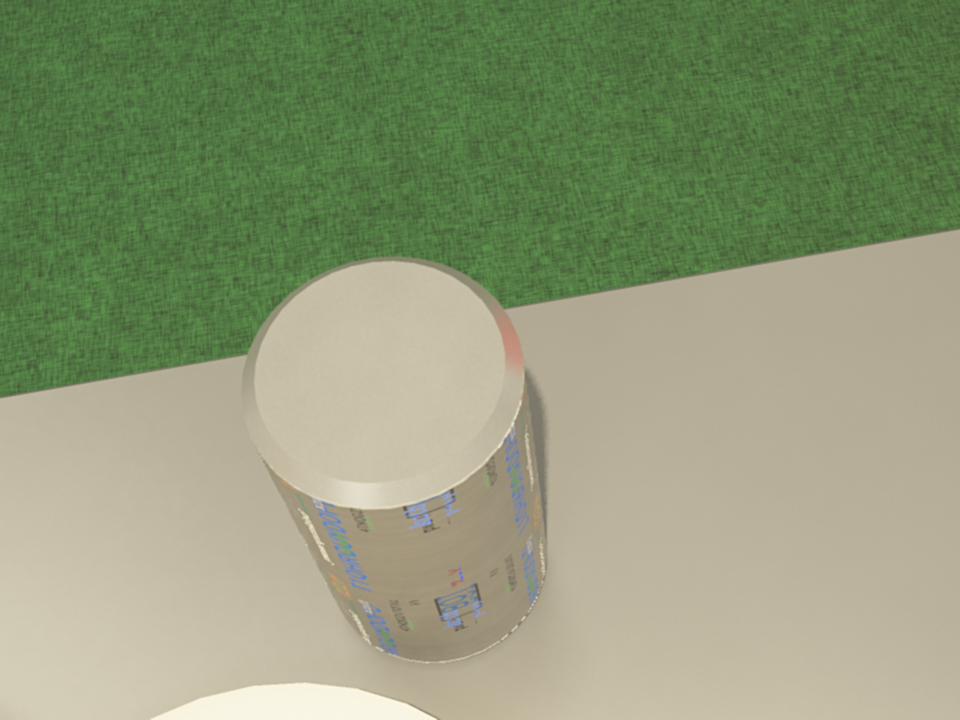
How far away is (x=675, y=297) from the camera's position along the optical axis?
467 mm

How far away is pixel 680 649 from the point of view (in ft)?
1.343

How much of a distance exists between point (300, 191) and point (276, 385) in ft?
3.363

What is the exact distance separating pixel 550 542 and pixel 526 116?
3.159 ft

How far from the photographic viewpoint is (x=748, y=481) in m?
0.433

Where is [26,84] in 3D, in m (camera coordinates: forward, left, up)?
(1.423, 0.457, 0.278)

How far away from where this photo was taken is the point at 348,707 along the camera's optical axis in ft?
1.297

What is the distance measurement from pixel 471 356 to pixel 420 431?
0.86 inches

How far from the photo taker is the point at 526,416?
33.4 centimetres

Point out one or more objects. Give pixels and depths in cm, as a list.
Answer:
- can (404,452): 31.2 cm

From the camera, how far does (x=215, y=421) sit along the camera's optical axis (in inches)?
18.09

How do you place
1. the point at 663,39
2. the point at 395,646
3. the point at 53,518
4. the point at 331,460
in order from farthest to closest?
the point at 663,39, the point at 53,518, the point at 395,646, the point at 331,460

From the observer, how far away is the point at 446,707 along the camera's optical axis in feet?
1.335

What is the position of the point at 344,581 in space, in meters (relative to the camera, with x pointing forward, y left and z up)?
(0.365, 0.035, -0.057)

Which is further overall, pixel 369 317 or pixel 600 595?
pixel 600 595

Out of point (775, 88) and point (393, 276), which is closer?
point (393, 276)

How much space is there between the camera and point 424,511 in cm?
31.6

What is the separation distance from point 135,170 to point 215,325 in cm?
20.2
